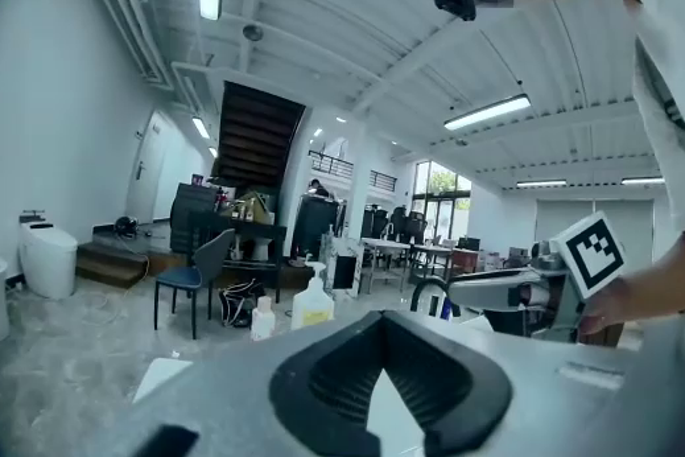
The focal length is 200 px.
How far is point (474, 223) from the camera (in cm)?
568.3
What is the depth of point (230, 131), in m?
2.909
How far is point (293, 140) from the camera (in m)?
3.470
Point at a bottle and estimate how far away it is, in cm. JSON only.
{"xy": [312, 304], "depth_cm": 45.7}
